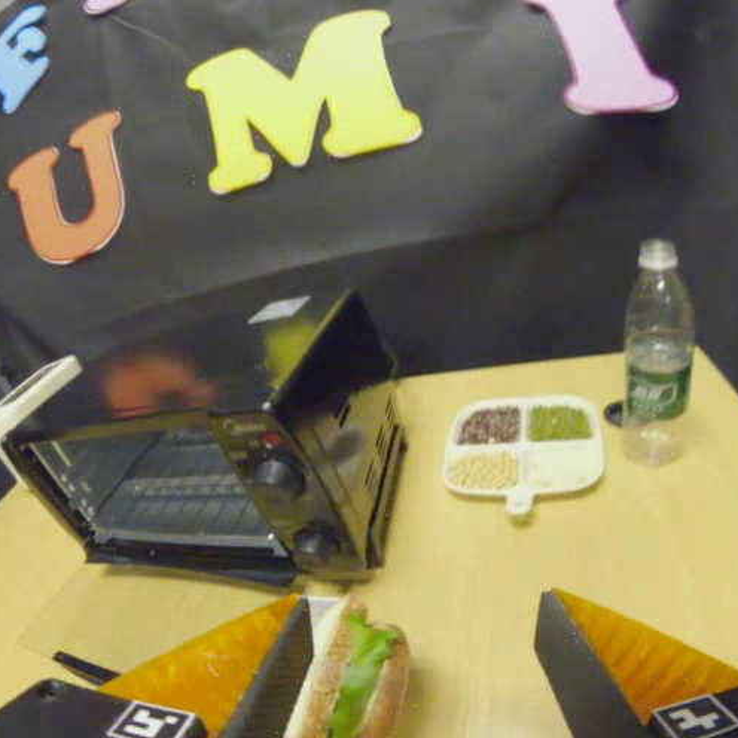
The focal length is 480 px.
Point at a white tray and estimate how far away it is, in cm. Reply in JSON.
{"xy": [558, 466], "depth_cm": 44.0}
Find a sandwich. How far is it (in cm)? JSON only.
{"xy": [347, 704], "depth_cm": 18.5}
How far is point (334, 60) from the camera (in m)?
0.49
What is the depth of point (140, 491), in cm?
49.8
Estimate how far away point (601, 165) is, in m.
0.54
